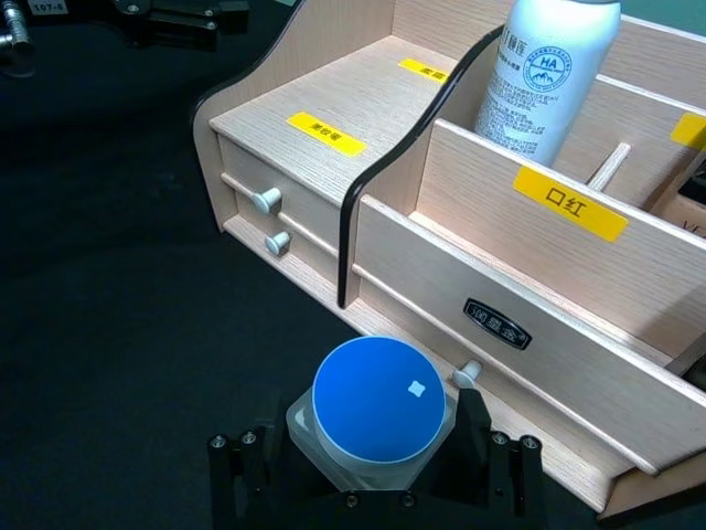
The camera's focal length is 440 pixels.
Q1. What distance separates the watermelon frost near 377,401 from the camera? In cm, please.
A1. I'd say 17.2 cm.

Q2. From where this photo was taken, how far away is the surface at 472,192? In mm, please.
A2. Its depth is about 223 mm.

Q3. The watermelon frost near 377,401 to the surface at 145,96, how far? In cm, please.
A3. About 38.5 cm.

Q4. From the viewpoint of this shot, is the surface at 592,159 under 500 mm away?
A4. Yes

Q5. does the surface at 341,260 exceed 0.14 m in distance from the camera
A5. Yes

